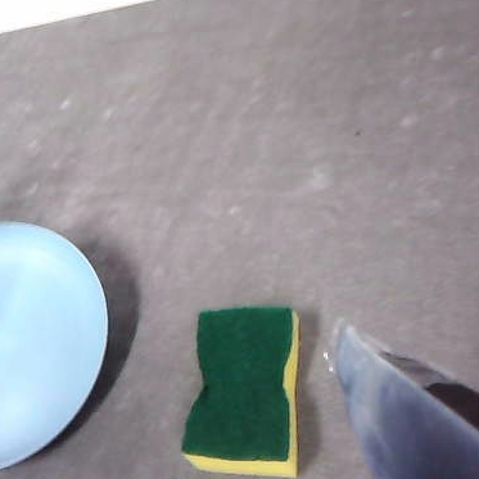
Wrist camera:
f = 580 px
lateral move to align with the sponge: 2.1 inches to the right
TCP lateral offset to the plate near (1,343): 5.4 inches to the left
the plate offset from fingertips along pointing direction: 12.8 inches
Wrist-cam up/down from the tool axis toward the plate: down
